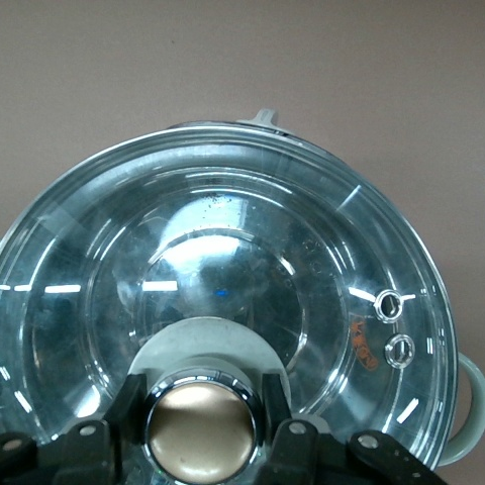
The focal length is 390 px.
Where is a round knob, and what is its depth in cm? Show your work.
Location: (201, 437)
Endpoints: (149, 447), (251, 419)
Size in pixels = sqrt((251 - 149)**2 + (447 - 419)**2) = 106 px
True size ~ 3.6 cm
Depth = focal length * true size / size in pixels = 390 * 3.6 / 106 = 13.2 cm
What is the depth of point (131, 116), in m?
0.319
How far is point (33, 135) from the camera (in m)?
0.321
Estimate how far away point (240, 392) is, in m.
0.133
